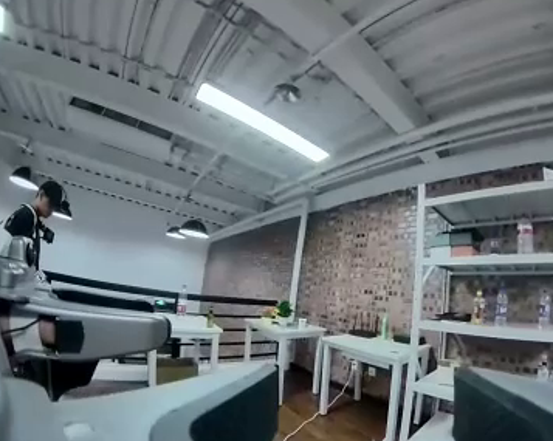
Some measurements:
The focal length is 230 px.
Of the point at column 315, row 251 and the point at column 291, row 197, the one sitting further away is the point at column 291, row 197.
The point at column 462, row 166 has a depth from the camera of 1.72 metres.
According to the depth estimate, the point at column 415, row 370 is 1.09 metres from the camera.
